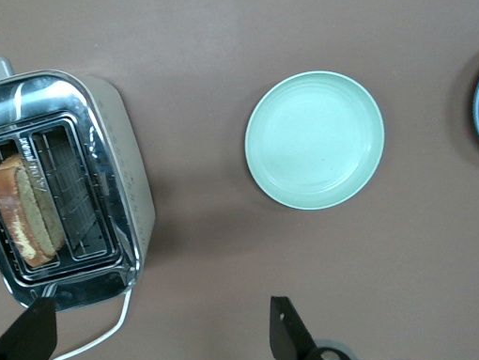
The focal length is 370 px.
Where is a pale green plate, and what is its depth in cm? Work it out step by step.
Location: (316, 139)
Edge pixels: (244, 140), (384, 140)
Size in the image = 384 - 244 = 140 px
True size ≈ 20.2 cm
Distance from the camera = focal length × true size / size in the image = 370 × 20.2 / 140 = 53.4 cm
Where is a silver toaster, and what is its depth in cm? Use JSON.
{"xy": [123, 163], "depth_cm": 40.1}
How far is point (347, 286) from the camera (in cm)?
58.8
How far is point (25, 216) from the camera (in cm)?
32.4
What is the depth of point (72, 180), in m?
0.379
